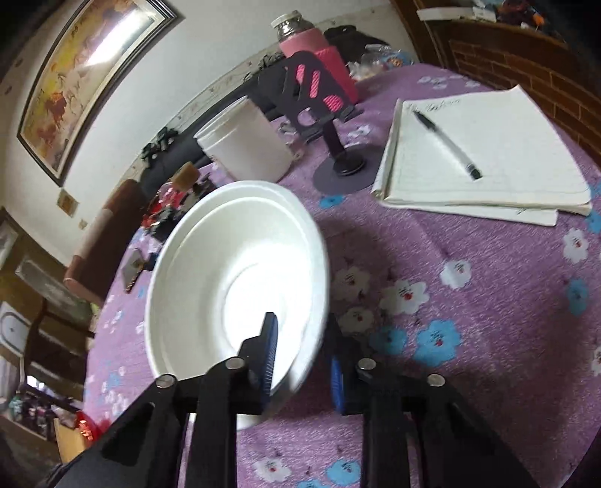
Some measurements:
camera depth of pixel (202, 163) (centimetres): 122.7
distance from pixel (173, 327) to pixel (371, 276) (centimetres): 15.2
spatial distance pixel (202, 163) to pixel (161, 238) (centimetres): 113.8
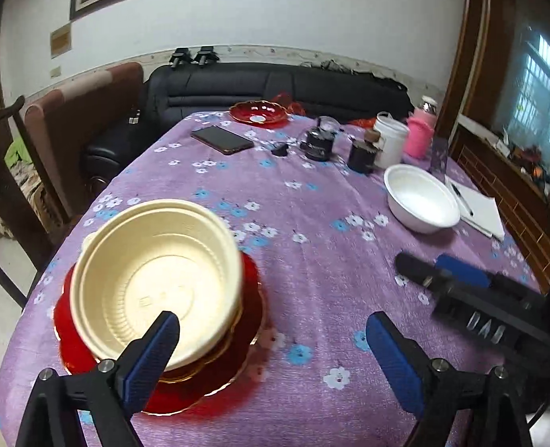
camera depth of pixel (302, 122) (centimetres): 66.0
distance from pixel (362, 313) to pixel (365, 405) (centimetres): 10.1
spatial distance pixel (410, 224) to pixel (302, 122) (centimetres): 45.0
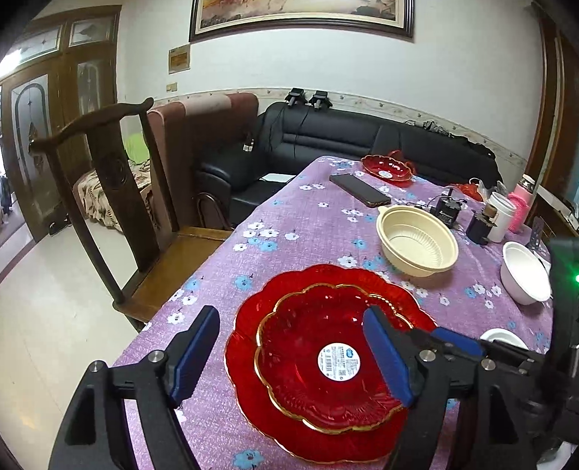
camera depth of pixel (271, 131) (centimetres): 150.6
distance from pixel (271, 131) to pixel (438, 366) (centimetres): 165.2
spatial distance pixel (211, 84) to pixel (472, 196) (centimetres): 217.3
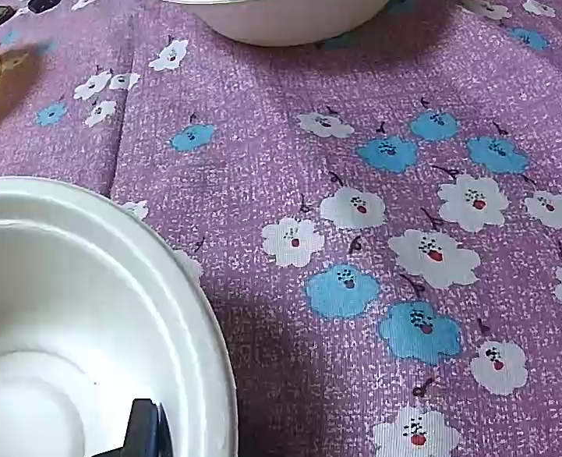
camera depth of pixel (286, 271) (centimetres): 15.1
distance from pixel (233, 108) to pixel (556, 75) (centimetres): 14.7
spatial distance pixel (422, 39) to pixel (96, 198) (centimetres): 17.3
